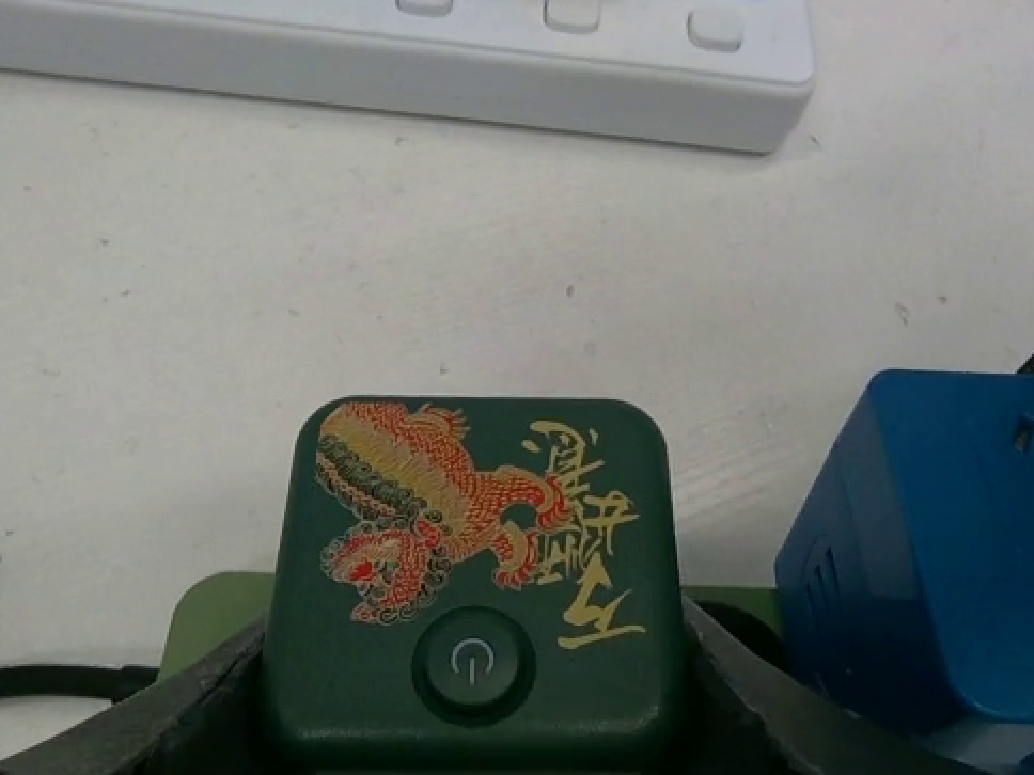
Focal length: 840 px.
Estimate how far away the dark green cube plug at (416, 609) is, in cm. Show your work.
True size ~ 5.5 cm
Endpoints: (272, 609), (680, 609)
Apparent size = 680 - 272 = 408 px
Distance from the camera = focal length * true size / apparent size = 840 * 5.5 / 408 = 11.3 cm
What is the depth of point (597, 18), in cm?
23.3
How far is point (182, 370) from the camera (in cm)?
21.8
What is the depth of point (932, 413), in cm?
12.9
